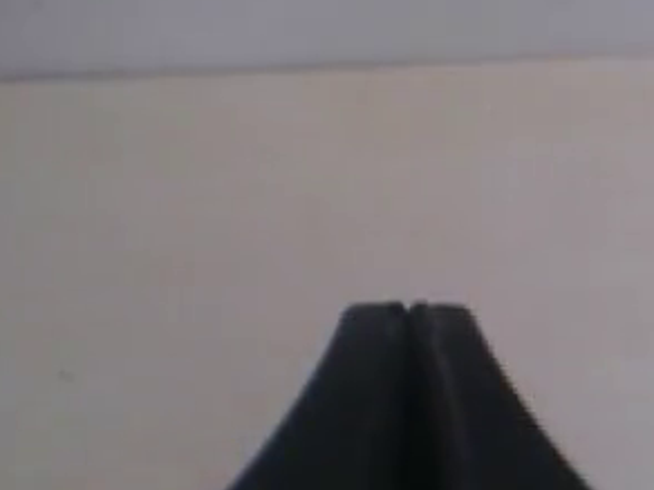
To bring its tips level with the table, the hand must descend 25.9cm.
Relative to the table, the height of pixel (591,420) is 0.0cm.
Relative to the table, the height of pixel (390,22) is 3.2cm.
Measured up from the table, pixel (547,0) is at 4.7cm.
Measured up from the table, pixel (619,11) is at 3.9cm.
